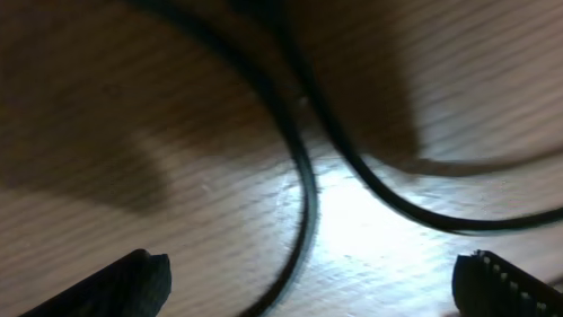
- Let me know the depth of point (401, 55). Give it in centimeters.
- Around 9.4 cm.
- Let me know the depth of point (204, 309). Give it in centimeters.
- Around 13.1 cm.
- Let me know the depth of point (432, 186). Give it in centimeters.
- Around 11.1 cm.
- Let me know the depth of point (71, 1). Give it in centimeters.
- Around 8.9 cm.
- Let me know the depth of point (473, 1). Give it in centimeters.
- Around 8.8 cm.
- Let me know the depth of point (428, 184). Give it in centimeters.
- Around 11.0 cm.
